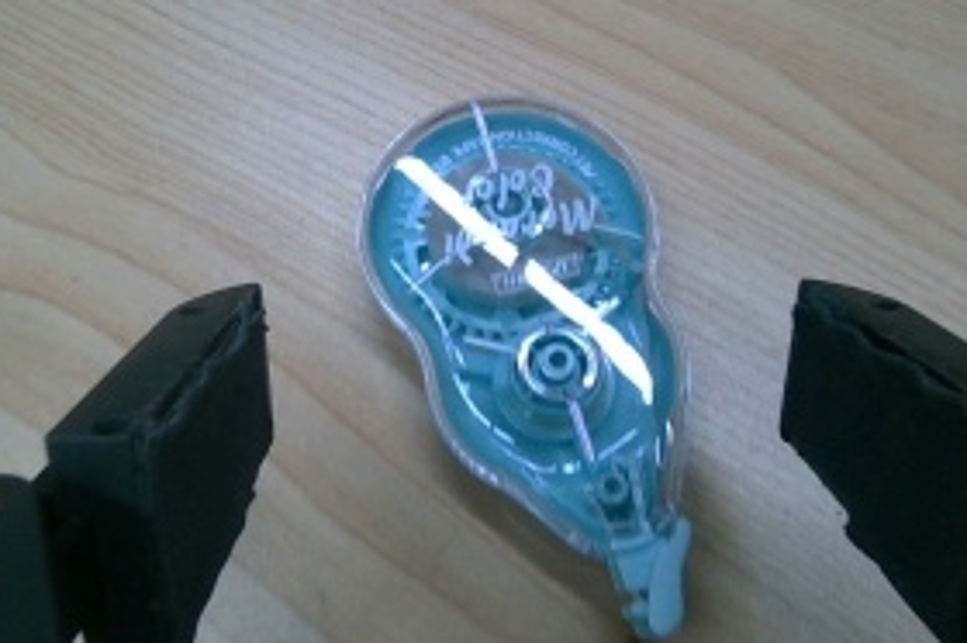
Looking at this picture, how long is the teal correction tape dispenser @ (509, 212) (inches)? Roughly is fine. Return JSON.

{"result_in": 4}

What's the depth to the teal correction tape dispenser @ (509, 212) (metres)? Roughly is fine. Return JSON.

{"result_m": 0.13}

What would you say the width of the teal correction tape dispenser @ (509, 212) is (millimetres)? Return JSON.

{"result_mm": 40}

